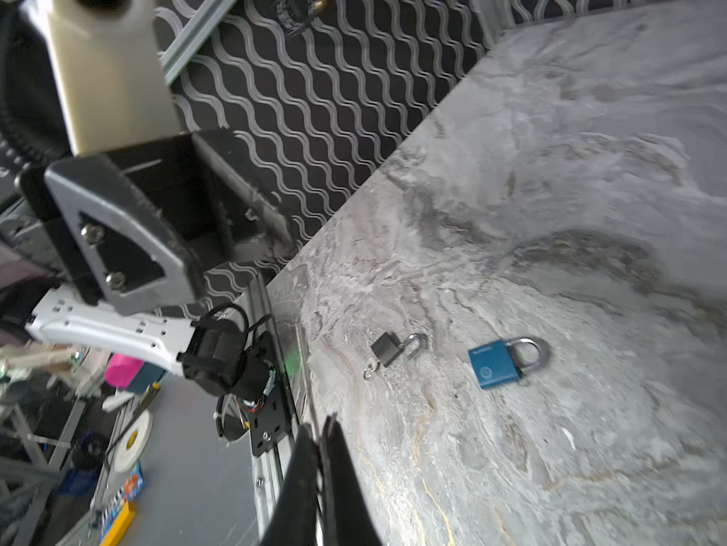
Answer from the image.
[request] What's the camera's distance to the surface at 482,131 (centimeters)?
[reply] approx. 52.3 centimeters
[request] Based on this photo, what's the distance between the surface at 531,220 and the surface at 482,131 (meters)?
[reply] approx. 0.208 meters
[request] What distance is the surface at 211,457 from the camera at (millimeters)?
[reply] approx. 470 millimeters
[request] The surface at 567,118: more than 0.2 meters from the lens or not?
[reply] yes
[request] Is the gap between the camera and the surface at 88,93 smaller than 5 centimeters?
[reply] no
